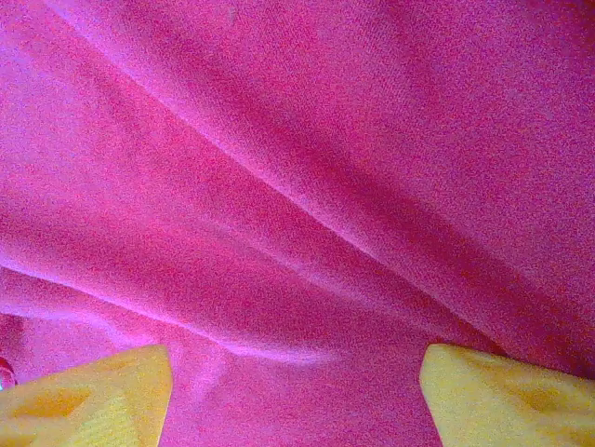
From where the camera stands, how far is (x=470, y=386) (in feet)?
0.24

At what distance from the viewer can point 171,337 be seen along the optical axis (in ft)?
0.48

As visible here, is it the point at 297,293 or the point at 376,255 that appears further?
the point at 297,293

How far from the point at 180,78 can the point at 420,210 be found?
0.07 m

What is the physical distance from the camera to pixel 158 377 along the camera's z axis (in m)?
0.09

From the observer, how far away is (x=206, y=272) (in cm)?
11.7

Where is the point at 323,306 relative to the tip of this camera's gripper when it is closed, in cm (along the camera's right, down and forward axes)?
(0.7, -1.2, 1.0)

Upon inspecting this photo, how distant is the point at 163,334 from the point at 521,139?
138 millimetres

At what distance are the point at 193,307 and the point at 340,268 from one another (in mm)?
53

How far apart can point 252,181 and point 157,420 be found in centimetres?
6.4

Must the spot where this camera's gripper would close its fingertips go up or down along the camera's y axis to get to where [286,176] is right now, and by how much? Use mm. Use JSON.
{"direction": "up", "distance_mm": 47}

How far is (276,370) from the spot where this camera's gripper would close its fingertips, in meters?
0.03

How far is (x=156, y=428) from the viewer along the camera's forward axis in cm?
8.6

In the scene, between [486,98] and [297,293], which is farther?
[297,293]

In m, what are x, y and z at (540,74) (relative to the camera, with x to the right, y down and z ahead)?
(0.043, -0.026, 0.062)

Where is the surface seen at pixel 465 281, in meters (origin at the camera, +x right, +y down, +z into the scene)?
(0.037, 0.012, 0.079)

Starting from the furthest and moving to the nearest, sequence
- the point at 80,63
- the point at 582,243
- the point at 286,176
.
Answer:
1. the point at 80,63
2. the point at 286,176
3. the point at 582,243

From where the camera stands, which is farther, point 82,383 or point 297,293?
point 297,293

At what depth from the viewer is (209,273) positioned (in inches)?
4.59

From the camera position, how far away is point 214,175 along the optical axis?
0.10 meters

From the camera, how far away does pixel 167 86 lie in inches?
3.61

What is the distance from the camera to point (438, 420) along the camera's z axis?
90mm

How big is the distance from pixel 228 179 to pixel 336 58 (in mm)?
44

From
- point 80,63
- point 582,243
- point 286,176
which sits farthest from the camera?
point 80,63

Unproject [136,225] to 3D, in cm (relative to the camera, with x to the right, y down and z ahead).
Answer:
(-5.4, 0.0, 12.6)

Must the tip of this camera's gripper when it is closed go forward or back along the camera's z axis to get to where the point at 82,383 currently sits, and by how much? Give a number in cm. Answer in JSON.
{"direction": "back", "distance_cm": 2.1}
